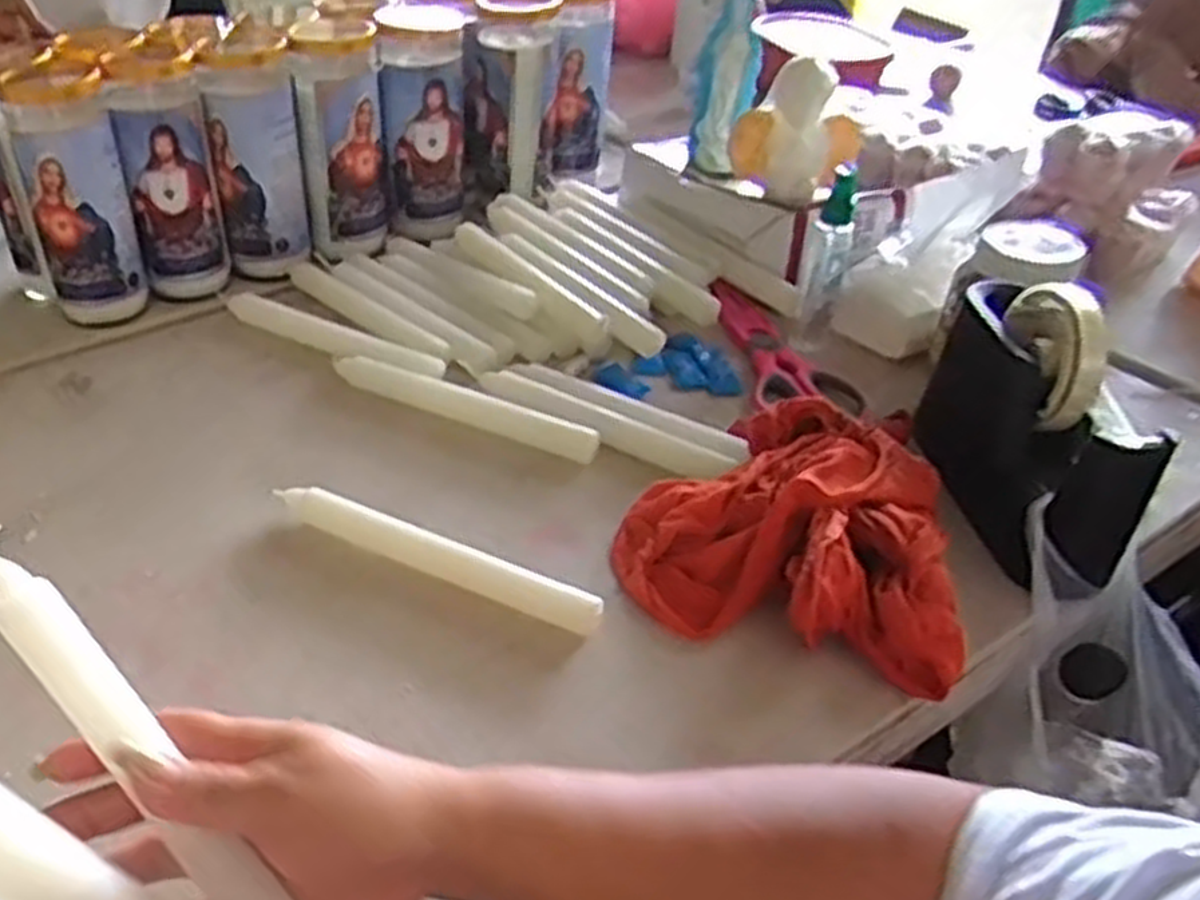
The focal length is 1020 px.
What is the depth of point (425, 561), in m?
0.577
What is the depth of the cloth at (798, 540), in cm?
58.6
